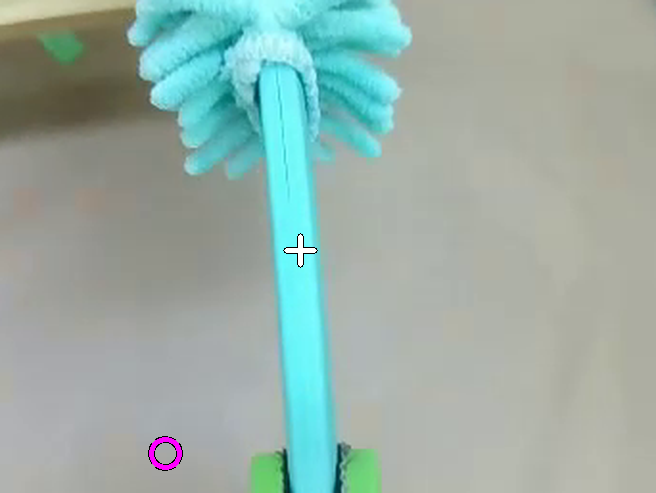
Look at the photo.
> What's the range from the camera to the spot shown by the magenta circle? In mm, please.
416
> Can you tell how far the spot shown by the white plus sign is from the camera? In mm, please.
140
